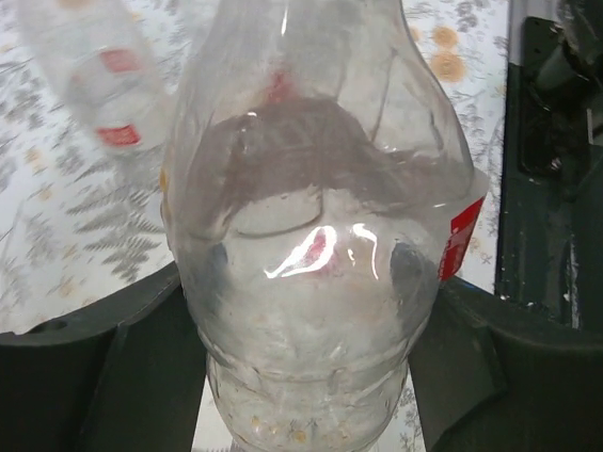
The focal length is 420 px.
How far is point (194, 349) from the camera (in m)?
0.117
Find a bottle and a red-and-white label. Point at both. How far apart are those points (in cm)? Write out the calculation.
Bottle: at (93, 57), depth ≈ 22.7 cm
Red-and-white label: at (120, 136), depth ≈ 28.4 cm
Offset in the image plane ≈ 3.7 cm
Depth offset = 28.4 − 22.7 = 5.7 cm
Distance = √(offset in the image plane² + depth offset²) = √(3.7² + 5.7²) = 6.8 cm
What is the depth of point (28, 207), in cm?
35.6
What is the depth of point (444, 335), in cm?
9.4
